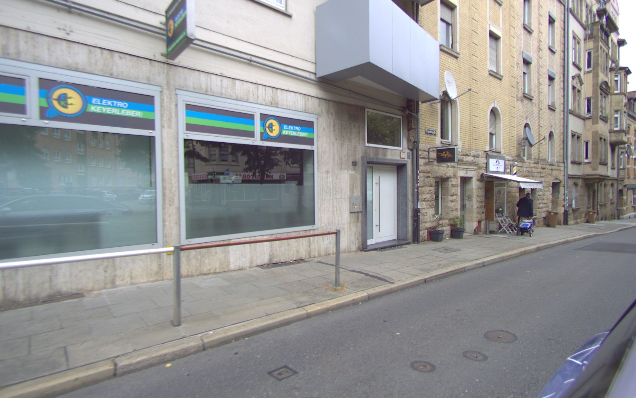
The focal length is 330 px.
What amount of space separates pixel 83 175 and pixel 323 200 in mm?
4829

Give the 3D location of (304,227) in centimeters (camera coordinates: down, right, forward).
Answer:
(71, -20, 763)

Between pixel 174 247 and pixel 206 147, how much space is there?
664 cm

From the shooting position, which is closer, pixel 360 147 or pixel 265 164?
pixel 360 147

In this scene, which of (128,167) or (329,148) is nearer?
(128,167)

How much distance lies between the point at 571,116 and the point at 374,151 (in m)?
19.2

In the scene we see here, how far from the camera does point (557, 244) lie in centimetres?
1166

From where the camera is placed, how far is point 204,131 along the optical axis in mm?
6019

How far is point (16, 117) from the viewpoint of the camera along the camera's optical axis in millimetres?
4372

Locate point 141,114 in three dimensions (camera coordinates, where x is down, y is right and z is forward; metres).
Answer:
(-1.26, -2.81, 5.37)

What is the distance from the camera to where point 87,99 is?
16.0ft

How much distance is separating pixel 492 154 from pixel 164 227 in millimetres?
13284

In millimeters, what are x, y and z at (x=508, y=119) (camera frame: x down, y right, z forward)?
(-3376, 9100, 15370)

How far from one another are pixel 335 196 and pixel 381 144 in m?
2.33

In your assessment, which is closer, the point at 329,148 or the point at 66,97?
the point at 66,97

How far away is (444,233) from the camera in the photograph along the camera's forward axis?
11.3m

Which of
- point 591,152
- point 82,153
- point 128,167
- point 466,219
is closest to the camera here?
point 82,153

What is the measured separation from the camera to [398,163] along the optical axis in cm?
1021

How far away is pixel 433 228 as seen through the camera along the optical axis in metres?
11.3

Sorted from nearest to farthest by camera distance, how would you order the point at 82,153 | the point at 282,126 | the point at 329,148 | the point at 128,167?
the point at 82,153 → the point at 128,167 → the point at 282,126 → the point at 329,148

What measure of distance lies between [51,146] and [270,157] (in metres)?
6.27

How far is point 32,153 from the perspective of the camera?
488cm

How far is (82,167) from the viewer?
17.2 ft
